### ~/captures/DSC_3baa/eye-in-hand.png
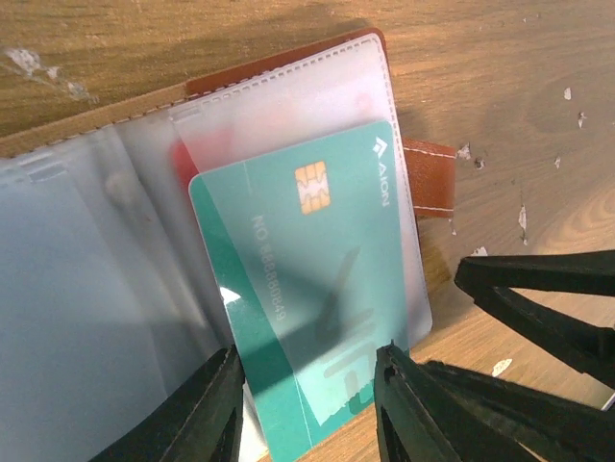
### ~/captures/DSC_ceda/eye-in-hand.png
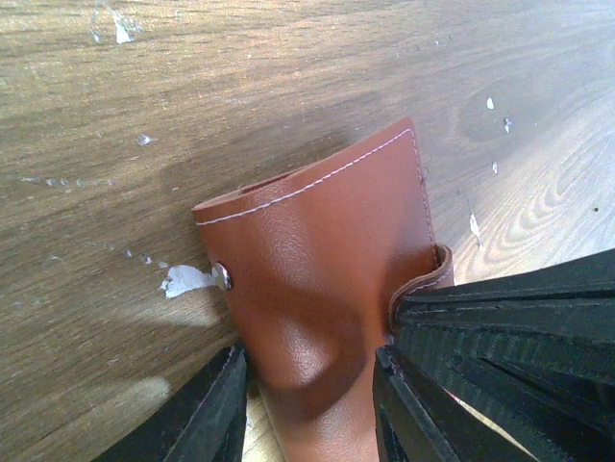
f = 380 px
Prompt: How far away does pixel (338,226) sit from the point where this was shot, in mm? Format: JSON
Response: {"result_mm": 91}

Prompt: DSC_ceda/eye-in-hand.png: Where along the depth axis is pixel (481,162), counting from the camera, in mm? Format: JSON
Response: {"result_mm": 183}

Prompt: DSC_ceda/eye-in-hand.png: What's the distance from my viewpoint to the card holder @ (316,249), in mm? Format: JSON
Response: {"result_mm": 87}

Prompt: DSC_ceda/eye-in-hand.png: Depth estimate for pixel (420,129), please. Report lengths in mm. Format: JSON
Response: {"result_mm": 148}

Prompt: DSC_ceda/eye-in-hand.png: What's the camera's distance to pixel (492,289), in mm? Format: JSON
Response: {"result_mm": 96}

